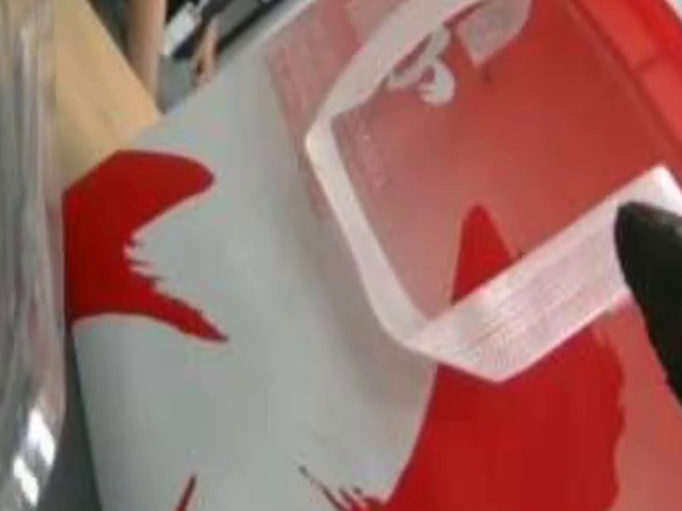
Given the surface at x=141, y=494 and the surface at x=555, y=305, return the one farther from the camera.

the surface at x=141, y=494

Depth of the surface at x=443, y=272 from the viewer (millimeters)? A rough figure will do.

around 339 mm

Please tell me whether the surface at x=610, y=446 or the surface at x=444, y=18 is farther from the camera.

the surface at x=444, y=18

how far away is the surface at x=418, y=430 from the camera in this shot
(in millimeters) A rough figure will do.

around 330 mm

